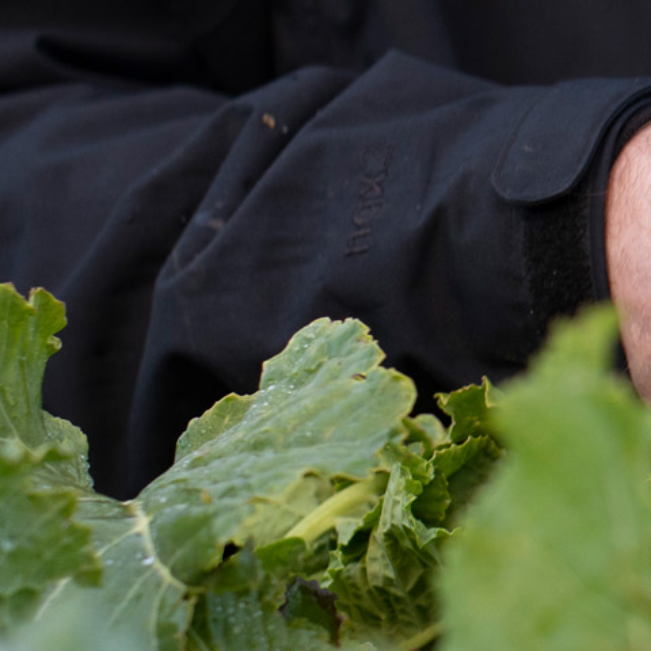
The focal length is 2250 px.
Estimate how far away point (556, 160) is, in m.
0.594
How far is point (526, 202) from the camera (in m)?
0.591
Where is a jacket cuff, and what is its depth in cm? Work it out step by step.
Location: (575, 182)
Edges: (533, 316), (606, 82)
Apparent size = √((606 - 533)² + (316 - 82)²) = 245 px
Physical size ≈ 6.6 cm
Depth = focal length × physical size / apparent size = 2250 × 6.6 / 245 = 60.6 cm
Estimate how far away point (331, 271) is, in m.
0.623
